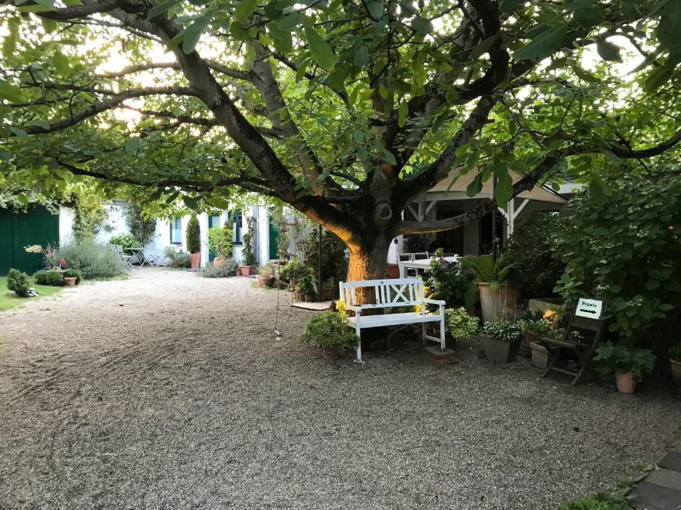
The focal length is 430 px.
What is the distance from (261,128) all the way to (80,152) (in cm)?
252

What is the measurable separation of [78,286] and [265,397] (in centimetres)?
1106

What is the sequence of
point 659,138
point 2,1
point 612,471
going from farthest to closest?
point 659,138, point 612,471, point 2,1

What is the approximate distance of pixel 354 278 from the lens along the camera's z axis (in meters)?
6.25

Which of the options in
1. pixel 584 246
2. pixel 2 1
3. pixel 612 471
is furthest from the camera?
pixel 584 246

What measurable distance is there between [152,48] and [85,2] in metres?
4.24

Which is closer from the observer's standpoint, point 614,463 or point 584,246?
point 614,463

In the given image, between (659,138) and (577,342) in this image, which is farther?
(659,138)

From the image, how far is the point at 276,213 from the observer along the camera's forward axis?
23.3ft

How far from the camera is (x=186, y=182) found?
4539mm

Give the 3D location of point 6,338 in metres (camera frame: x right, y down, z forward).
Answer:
(-5.21, 1.30, 6.71)

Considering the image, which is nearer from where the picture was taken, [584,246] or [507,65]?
[507,65]

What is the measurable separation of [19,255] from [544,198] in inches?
630

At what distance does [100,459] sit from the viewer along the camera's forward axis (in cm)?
303

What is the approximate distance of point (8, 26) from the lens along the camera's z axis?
1900mm

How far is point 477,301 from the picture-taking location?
23.2ft

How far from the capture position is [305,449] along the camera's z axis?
3.17 metres

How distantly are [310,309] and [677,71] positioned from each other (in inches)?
271

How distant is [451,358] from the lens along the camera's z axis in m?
5.26

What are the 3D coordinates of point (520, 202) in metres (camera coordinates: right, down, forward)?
(4.57, -1.34, 10.90)

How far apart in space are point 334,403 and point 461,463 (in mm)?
1444

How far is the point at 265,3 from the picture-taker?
7.67 feet

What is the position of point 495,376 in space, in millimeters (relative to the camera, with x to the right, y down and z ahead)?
(1713, 1352, 4754)
